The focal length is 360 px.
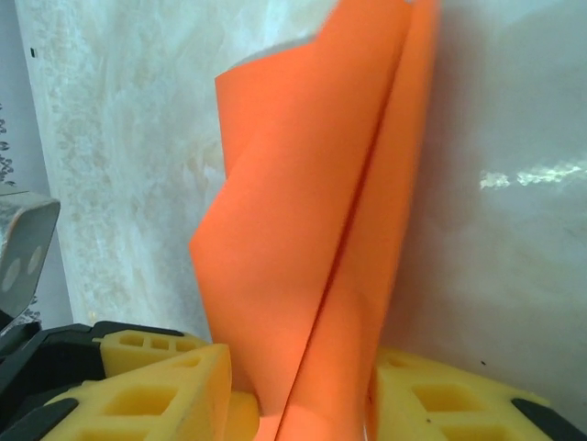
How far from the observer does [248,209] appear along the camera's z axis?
4.39 inches

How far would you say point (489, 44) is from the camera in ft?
0.239

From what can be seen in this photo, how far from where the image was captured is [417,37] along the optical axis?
77 millimetres

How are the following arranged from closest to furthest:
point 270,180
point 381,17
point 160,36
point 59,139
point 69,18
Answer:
point 381,17, point 270,180, point 160,36, point 69,18, point 59,139

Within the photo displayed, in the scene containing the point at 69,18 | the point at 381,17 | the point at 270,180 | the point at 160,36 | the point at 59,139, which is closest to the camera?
the point at 381,17

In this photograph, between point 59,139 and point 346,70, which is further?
point 59,139

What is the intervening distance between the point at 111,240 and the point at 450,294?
0.956 ft

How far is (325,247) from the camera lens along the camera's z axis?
98mm

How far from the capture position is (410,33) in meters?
0.077

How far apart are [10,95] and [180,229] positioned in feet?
1.750

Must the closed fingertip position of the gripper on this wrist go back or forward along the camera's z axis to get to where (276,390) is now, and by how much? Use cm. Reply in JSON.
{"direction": "forward", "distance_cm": 2.7}

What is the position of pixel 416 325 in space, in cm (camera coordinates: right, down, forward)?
(3.2, 2.7, 9.5)

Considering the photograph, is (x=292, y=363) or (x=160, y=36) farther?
(x=160, y=36)

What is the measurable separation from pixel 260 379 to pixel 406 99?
10.0 centimetres

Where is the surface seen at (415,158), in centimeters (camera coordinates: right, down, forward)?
(2.9, -1.5, 8.4)

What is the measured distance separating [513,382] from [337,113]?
7.3cm

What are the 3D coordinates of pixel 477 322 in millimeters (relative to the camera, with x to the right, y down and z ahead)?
(42, 23, 83)

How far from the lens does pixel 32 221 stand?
0.104 m

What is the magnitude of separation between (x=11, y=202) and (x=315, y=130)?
84 mm

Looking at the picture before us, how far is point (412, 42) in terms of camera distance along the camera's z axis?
77 millimetres

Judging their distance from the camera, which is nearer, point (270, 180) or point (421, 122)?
point (421, 122)

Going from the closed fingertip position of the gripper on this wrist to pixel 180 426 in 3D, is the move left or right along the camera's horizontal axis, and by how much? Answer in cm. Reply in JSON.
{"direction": "left", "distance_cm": 1.9}

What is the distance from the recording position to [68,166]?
0.392m

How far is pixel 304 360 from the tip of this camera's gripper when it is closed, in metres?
0.019

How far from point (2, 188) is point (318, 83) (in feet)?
0.326

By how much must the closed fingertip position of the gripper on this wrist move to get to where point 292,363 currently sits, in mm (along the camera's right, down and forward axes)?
(-1, 8, 20)

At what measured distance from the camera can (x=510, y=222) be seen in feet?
0.245
